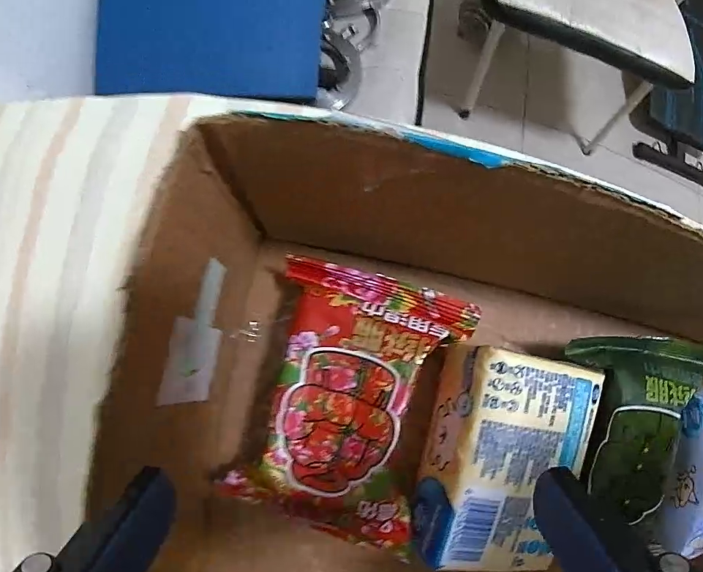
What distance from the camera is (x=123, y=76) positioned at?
496mm

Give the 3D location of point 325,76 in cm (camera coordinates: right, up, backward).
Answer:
(-3.4, 27.9, -54.8)

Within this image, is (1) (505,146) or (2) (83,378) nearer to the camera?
(2) (83,378)

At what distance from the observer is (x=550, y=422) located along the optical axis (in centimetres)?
16.0

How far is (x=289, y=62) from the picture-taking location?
1.672 feet

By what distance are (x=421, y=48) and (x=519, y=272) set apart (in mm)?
515

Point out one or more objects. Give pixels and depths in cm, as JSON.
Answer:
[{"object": "shiny red packet", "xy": [342, 399], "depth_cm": 17.1}]

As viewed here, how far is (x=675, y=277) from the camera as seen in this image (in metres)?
0.14

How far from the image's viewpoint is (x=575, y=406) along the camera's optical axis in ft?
0.53

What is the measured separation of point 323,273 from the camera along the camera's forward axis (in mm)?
184

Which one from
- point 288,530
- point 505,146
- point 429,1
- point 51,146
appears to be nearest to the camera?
point 288,530

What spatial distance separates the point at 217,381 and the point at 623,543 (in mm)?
161

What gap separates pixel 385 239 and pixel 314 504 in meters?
0.11

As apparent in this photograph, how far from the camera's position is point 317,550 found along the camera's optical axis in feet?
0.62

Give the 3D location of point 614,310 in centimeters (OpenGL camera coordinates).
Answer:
(13.0, -0.9, -19.5)

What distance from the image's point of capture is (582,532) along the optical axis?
0.07 m

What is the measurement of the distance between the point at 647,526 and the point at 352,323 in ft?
0.58

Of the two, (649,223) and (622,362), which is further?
(622,362)
